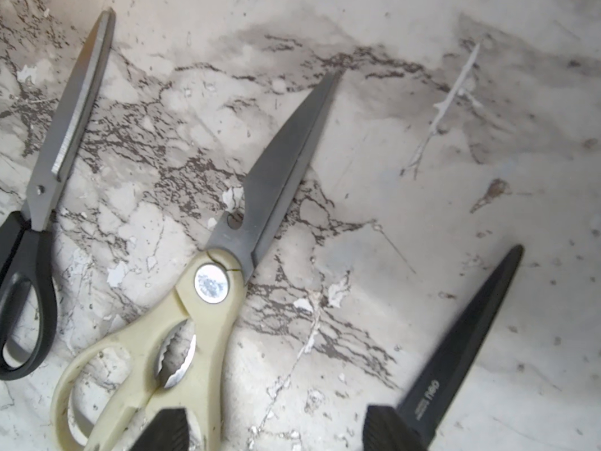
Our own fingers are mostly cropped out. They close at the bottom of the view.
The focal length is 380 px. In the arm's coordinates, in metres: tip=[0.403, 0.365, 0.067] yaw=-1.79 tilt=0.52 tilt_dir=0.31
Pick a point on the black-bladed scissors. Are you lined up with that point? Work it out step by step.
Black-bladed scissors: pixel (457, 356)
Going straight down, the gripper lands at: (302, 357)
Offset right in the image ≈ 0.054 m
Offset up in the image ≈ 0.008 m
Image right, in the arm's axes = (cos(yaw), sin(yaw)) = (cos(-1.79), sin(-1.79)) = (-0.217, -0.976)
Image up, in the arm's axes = (-sin(yaw), cos(yaw)) = (0.976, -0.217)
Move = offset right · image right + offset up · image up = 0.054 · (-0.217, -0.976) + 0.008 · (0.976, -0.217) = (-0.004, -0.054) m
Target = tip + move = (0.403, 0.365) + (-0.004, -0.054) = (0.399, 0.311) m
Length of the move = √((-0.004)² + (-0.054)²) = 0.054 m
Lined up (within 0.02 m)? 0.054 ≥ 0.02, so no
